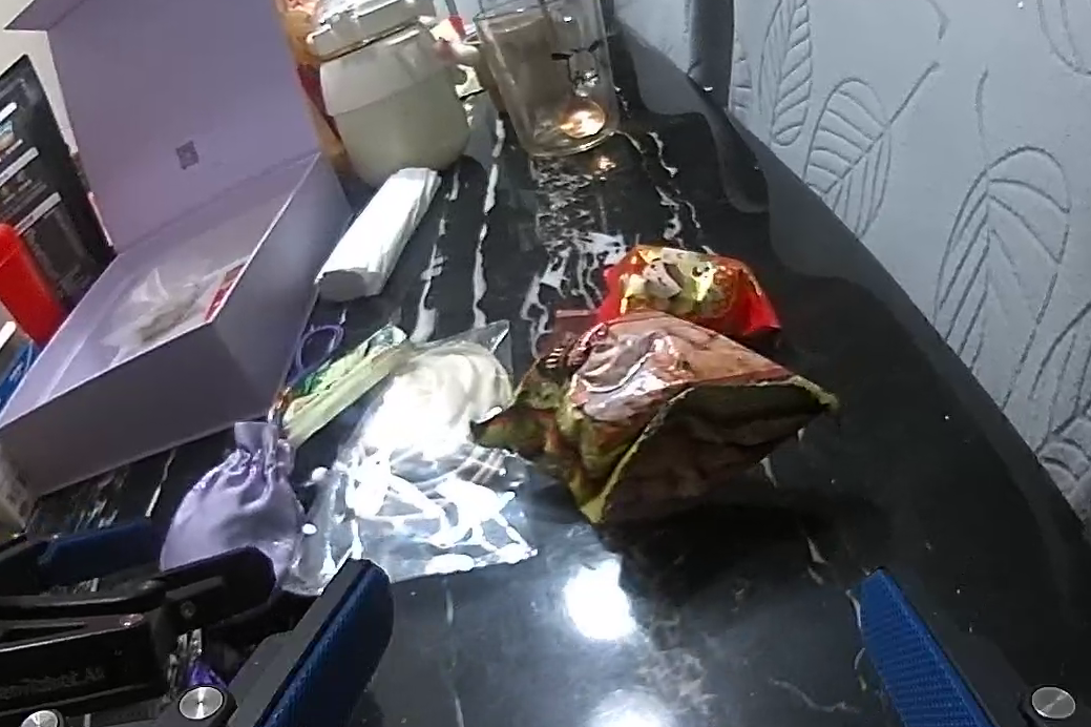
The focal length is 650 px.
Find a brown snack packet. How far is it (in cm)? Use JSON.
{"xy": [654, 409], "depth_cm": 15.1}
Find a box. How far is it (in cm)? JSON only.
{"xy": [223, 209], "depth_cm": 41.1}
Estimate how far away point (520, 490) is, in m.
0.211
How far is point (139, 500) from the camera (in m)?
0.256
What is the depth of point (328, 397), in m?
0.242
